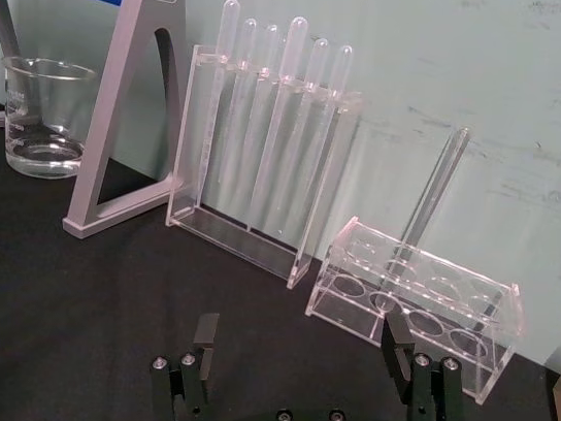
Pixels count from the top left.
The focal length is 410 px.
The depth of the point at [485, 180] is 35.3cm.
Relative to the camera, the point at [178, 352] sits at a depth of 28.9cm.
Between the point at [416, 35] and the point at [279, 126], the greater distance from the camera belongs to the point at [279, 126].
